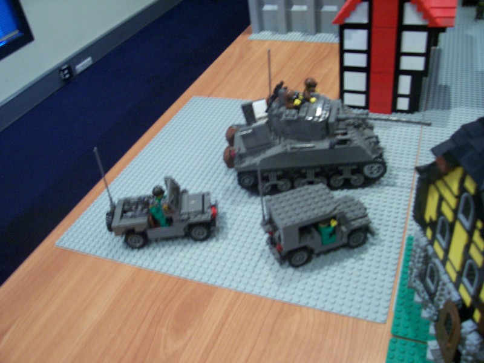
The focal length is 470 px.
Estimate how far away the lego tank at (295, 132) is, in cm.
59.6
